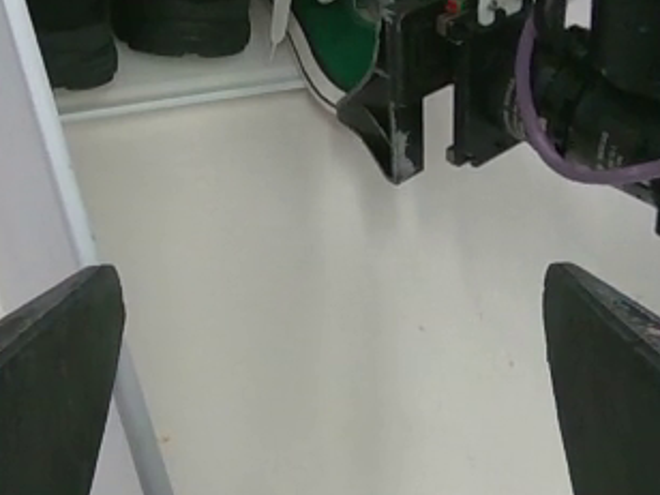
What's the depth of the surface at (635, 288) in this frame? about 582 mm
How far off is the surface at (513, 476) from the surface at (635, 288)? about 170 mm
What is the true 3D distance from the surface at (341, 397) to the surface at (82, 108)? about 237 mm
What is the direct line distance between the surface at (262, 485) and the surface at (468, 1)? about 274 mm
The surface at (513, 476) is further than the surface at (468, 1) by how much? about 105 mm
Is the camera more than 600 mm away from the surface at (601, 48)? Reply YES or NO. NO
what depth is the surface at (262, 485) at about 461 mm
